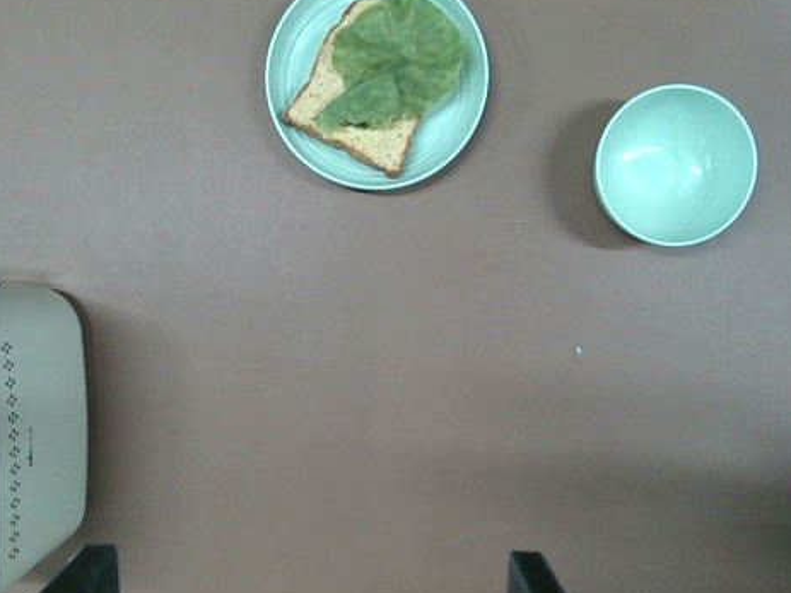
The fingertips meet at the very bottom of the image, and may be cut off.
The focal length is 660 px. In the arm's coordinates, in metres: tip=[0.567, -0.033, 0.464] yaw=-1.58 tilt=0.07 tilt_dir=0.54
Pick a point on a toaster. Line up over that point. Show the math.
Toaster: at (28, 434)
Where the gripper would land: (363, 387)
Error right in the picture: about -0.261 m
Error up in the picture: about -0.021 m
Picture right, in the arm's axes = (cos(yaw), sin(yaw)) = (cos(-1.58), sin(-1.58)) = (-0.009, -1.000)
Picture up, in the arm's axes = (-sin(yaw), cos(yaw)) = (1.000, -0.009)
Move = error right * picture right + error up * picture up = -0.261 * (-0.009, -1.000) + (-0.021) * (1.000, -0.009) = (-0.019, 0.261) m
Target = tip + move = (0.567, -0.033) + (-0.019, 0.261) = (0.548, 0.228) m
Length of the move = sqrt((-0.019)^2 + 0.261^2) = 0.262 m
Lined up before moving (within 0.02 m)? 0.262 >= 0.02, so no
